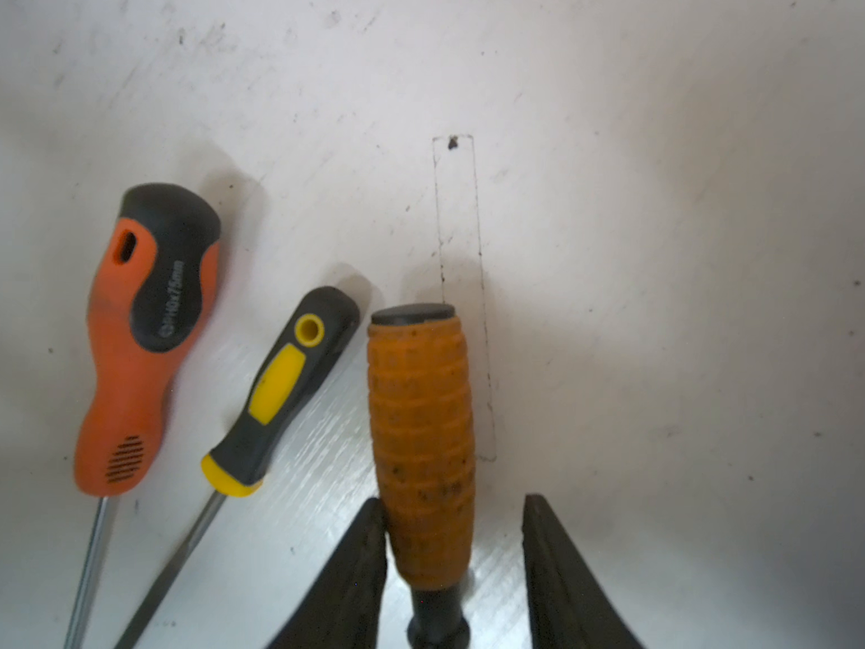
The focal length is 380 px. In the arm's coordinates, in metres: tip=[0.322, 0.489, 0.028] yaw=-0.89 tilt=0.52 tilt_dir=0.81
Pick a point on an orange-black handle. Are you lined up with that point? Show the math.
Orange-black handle: pixel (156, 278)
Spot straight below the gripper: (449, 519)
Gap right in the picture: about -0.076 m
Gap up in the picture: about 0.057 m
Picture right, in the arm's axes = (cos(yaw), sin(yaw)) = (cos(-0.89), sin(-0.89)) = (0.629, -0.777)
Picture up, in the arm's axes = (-sin(yaw), cos(yaw)) = (0.777, 0.629)
Move = gap right * picture right + gap up * picture up = -0.076 * (0.629, -0.777) + 0.057 * (0.777, 0.629) = (-0.004, 0.095) m
Goal = tip + move = (0.322, 0.489) + (-0.004, 0.095) = (0.318, 0.584) m
Distance to move = sqrt((-0.004)^2 + 0.095^2) = 0.095 m
Lined up (within 0.02 m)? 0.095 >= 0.02, so no
